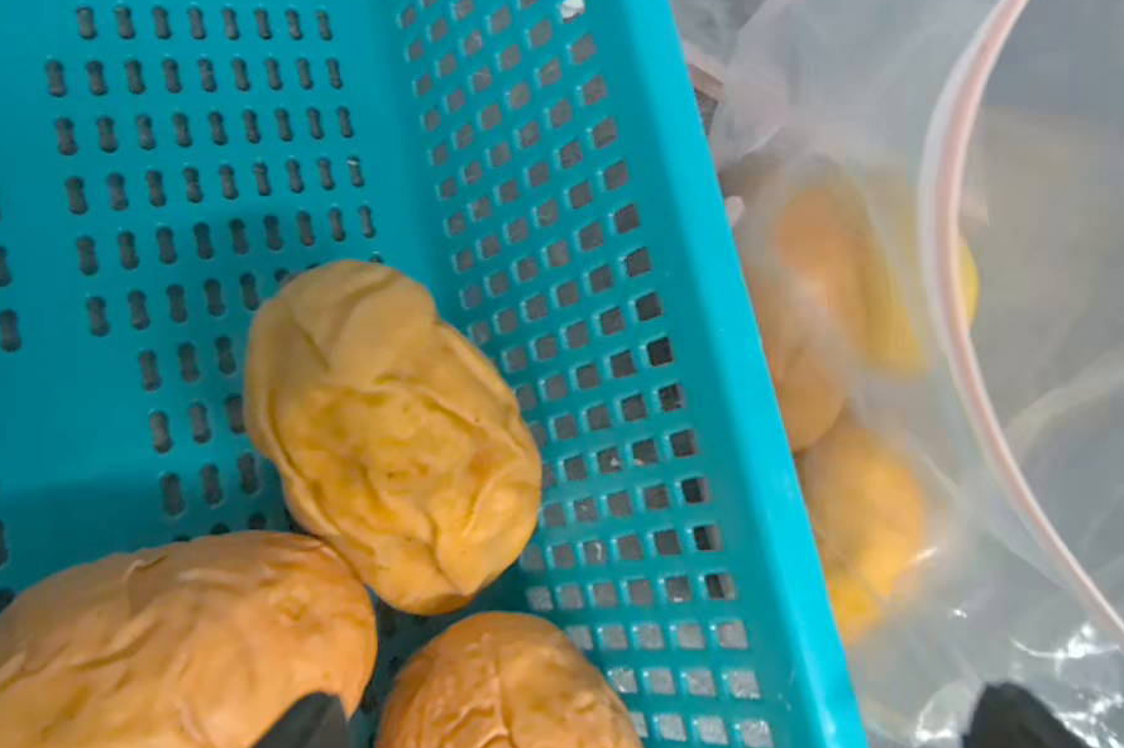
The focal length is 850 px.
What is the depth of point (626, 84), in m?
0.205
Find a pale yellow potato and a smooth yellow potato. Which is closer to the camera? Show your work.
Pale yellow potato: pixel (68, 727), depth ≈ 15.5 cm
Smooth yellow potato: pixel (381, 411), depth ≈ 19.6 cm
Compare the depths: 15.5 < 19.6
Closer: pale yellow potato
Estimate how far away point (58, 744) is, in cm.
15.3
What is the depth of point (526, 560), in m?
0.247
